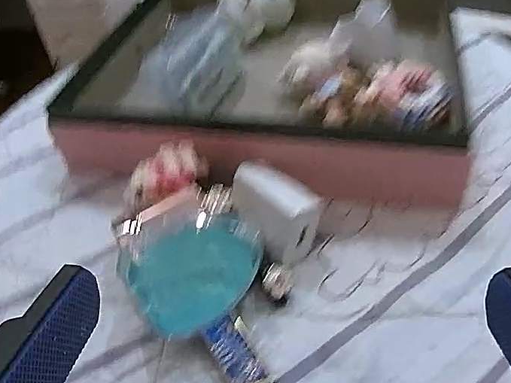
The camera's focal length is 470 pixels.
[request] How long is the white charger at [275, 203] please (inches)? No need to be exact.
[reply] I'd say 2 inches.
